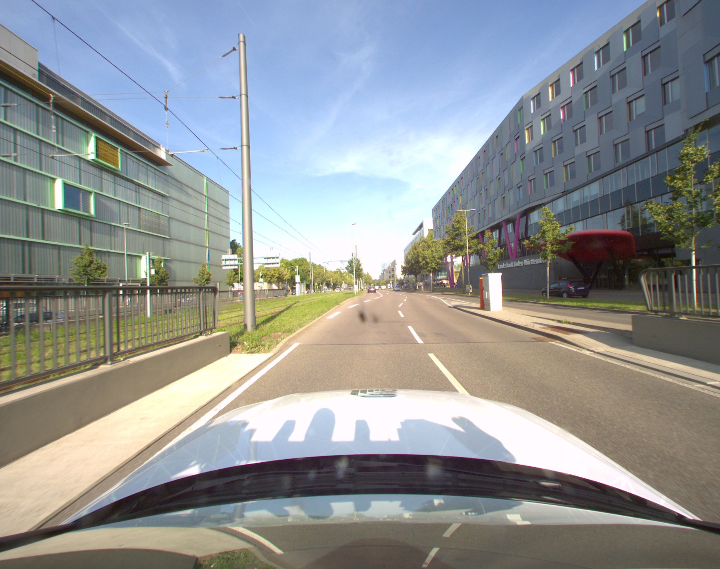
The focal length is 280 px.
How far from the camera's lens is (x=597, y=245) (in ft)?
85.9

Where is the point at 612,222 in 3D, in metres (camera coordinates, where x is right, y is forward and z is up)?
(26.11, 28.29, 6.28)

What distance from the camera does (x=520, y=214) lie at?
42979 millimetres

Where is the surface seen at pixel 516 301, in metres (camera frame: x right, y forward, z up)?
(11.51, 20.42, -1.25)

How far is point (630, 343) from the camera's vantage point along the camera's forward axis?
20.4 ft

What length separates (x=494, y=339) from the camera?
295 inches

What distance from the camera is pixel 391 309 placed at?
681 inches

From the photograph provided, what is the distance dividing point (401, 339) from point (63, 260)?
42974 mm

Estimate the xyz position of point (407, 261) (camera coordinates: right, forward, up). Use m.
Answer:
(13.48, 79.31, 6.44)

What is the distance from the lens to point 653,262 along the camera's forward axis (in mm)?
26011

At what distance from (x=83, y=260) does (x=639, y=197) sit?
5400 cm

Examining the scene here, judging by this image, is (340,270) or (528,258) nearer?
(528,258)

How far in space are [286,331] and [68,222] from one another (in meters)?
40.8

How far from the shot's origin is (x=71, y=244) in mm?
33975

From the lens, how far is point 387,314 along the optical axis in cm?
1408

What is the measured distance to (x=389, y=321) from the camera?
11.5m

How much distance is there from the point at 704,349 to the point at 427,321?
720cm

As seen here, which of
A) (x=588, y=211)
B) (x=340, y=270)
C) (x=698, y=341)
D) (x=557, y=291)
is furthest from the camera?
(x=340, y=270)

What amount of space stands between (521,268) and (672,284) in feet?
137

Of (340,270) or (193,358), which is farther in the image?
(340,270)

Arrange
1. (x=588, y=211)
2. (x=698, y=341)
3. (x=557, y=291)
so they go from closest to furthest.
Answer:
1. (x=698, y=341)
2. (x=557, y=291)
3. (x=588, y=211)

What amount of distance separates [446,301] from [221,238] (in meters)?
60.8

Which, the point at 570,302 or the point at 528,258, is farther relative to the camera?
the point at 528,258
